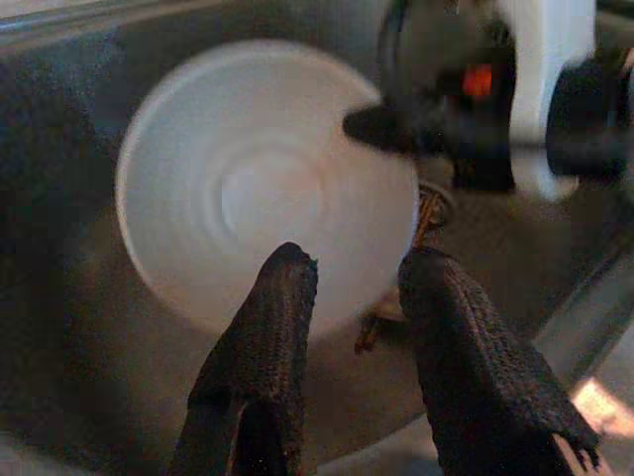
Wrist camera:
Pick the nearer of the spot at pixel [254, 349] and the spot at pixel [229, 223].
the spot at pixel [254, 349]

In this picture, how far from the camera is the spot at pixel [309, 150]?
It's about 23.1 cm away.

Range to the spot at pixel [487, 224]?
Around 43.1 cm.

